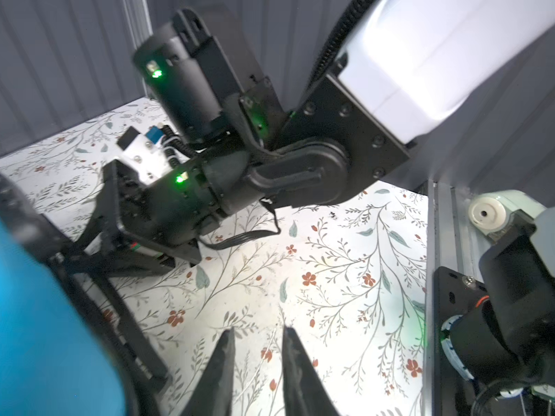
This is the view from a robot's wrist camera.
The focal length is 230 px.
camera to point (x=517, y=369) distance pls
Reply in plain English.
The estimated depth of point (x=517, y=369) from the camera is 20.7 cm.
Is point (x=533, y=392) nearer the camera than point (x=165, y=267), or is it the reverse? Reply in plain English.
Of point (x=165, y=267) and point (x=533, y=392), the one nearer the lens is point (x=165, y=267).
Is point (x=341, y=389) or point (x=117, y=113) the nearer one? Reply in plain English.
From the camera's viewpoint, the closer of point (x=341, y=389) and point (x=117, y=113) is point (x=341, y=389).
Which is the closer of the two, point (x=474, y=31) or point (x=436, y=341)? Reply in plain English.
Checking point (x=474, y=31) against point (x=436, y=341), the one with less depth is point (x=474, y=31).
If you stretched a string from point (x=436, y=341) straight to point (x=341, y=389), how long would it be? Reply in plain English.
From point (x=436, y=341) to point (x=341, y=389) it is 12.1 cm.
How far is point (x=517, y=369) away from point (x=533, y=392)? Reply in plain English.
The distance of point (x=517, y=369) from point (x=533, y=392) is about 7.5 cm.
